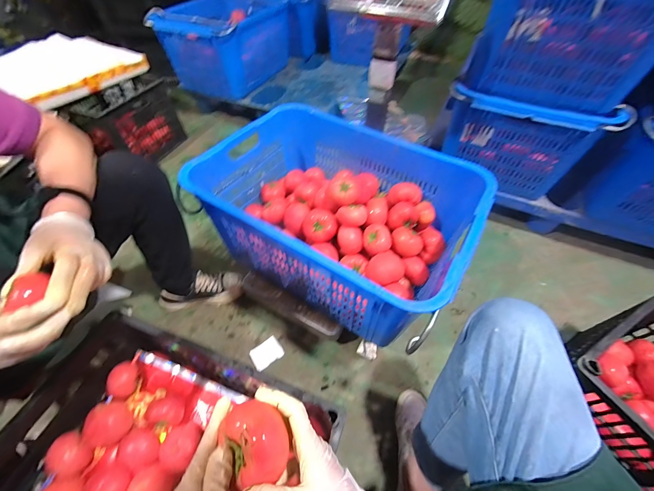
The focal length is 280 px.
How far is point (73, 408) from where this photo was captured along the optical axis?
60.2 centimetres

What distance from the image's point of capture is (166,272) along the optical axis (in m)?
0.755

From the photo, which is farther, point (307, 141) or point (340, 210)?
point (307, 141)

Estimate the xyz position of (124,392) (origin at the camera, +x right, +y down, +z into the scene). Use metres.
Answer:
(-0.439, 0.319, 0.609)

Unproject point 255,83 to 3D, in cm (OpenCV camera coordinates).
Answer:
(-41.8, -94.6, 163.9)

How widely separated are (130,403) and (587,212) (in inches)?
56.08

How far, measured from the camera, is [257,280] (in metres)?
0.852

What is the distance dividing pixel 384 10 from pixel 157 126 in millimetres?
1466

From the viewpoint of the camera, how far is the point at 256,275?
852 mm

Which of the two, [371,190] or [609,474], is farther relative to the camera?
[371,190]

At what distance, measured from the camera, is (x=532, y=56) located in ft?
2.395

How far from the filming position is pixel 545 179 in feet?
3.047

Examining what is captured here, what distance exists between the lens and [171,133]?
165.1 cm

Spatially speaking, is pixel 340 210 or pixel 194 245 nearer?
pixel 340 210

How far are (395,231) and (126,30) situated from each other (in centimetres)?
261.1

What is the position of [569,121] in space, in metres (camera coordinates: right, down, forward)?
(0.650, -0.332, 0.753)

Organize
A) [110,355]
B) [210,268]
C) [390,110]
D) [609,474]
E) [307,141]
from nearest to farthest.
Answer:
[609,474] < [110,355] < [307,141] < [210,268] < [390,110]

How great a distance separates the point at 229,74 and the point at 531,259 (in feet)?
5.201

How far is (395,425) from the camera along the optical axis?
682 mm

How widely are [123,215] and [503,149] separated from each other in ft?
3.508

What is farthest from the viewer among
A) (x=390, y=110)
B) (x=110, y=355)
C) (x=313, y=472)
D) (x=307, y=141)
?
(x=390, y=110)

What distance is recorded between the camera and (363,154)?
2.723 ft

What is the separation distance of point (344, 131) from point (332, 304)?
0.497 metres
